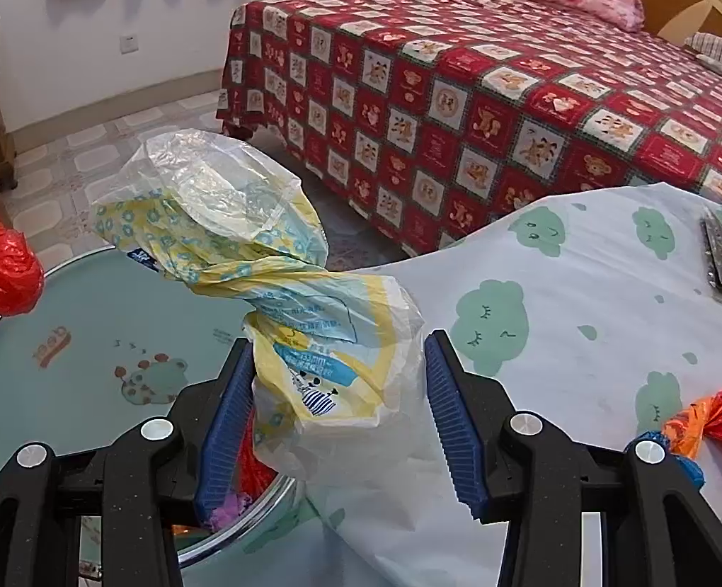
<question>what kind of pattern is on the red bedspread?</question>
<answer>checkered squares with little cartoon animals</answer>
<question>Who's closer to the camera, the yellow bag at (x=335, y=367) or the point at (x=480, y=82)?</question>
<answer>yellow bag at (x=335, y=367)</answer>
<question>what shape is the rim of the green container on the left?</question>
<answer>round</answer>
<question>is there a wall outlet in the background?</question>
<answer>yes, on the white wall</answer>
